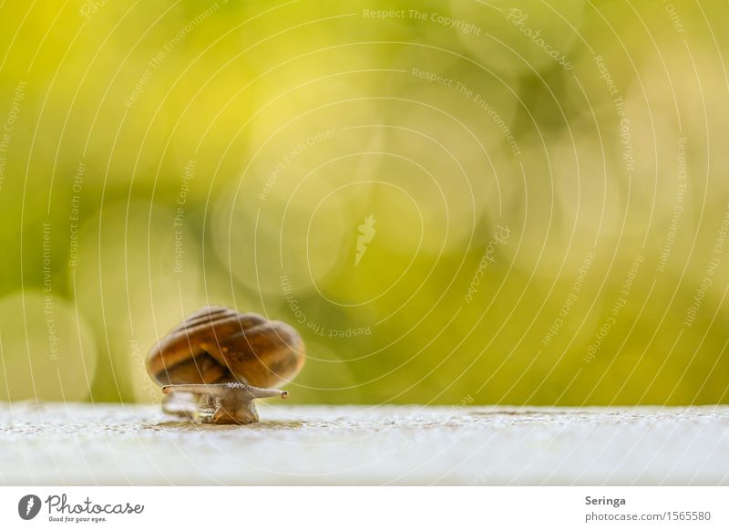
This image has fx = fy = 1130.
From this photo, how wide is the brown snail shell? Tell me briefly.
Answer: 2 centimetres, roughly.
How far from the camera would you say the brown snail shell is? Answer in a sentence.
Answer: That's 14 centimetres.
